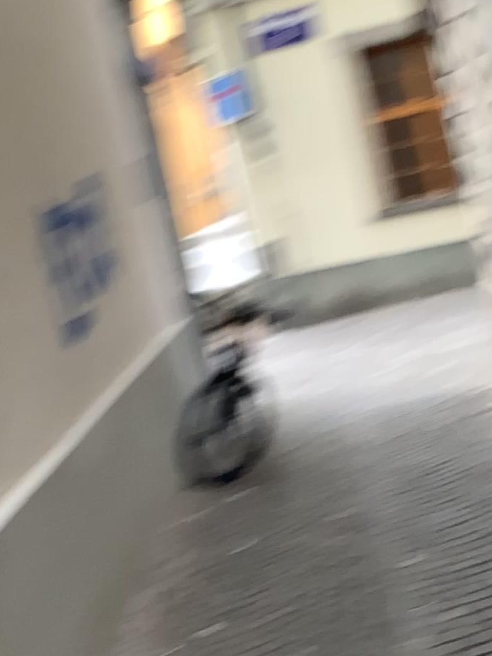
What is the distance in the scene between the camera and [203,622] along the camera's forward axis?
13.7 feet

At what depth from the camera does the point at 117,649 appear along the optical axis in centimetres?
403

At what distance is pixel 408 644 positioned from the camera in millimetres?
3699

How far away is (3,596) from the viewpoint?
2933 millimetres
